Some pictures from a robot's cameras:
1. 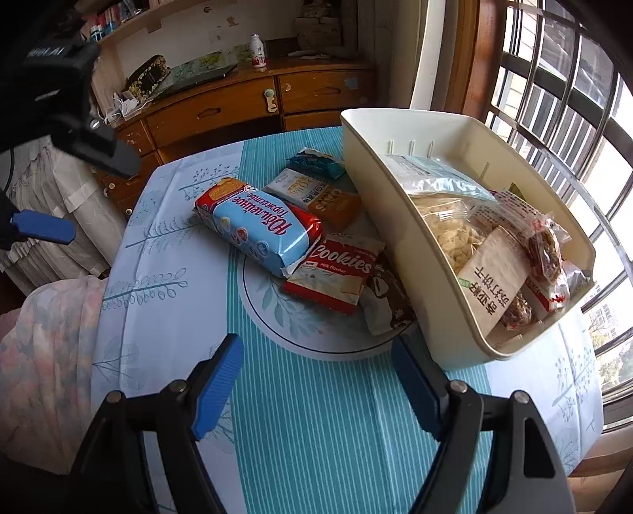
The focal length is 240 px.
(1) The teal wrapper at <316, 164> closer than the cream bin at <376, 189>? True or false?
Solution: False
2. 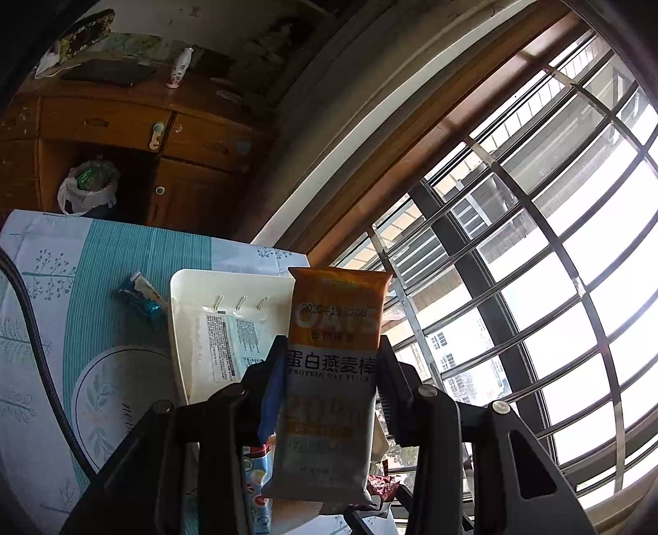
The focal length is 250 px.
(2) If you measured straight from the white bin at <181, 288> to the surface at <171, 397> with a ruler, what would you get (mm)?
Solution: distance from the white bin at <181, 288> to the surface at <171, 397> is roughly 138 mm
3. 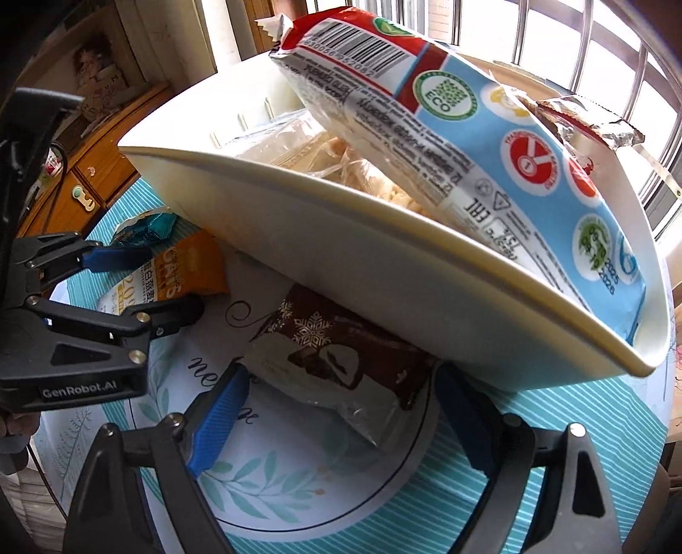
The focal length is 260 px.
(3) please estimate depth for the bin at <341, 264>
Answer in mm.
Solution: The bin at <341, 264> has a depth from the camera of 82 mm.
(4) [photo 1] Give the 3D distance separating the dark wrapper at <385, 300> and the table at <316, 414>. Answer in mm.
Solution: The actual distance between the dark wrapper at <385, 300> and the table at <316, 414> is close to 114 mm.
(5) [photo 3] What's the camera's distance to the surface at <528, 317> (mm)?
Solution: The z-distance from the camera to the surface at <528, 317> is 46 mm.
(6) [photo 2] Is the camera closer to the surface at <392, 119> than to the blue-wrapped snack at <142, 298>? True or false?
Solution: False
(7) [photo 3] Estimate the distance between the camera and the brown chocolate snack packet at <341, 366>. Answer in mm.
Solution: By my estimate, the brown chocolate snack packet at <341, 366> is 114 mm from the camera.
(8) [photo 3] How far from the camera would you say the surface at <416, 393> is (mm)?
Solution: The camera depth at the surface at <416, 393> is 110 mm.
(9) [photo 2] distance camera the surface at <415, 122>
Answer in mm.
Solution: The surface at <415, 122> has a depth from the camera of 504 mm.
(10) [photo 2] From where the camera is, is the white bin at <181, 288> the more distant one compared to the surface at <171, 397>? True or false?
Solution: True
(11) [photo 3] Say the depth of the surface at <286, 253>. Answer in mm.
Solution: Measured from the camera, the surface at <286, 253> is 105 mm away.
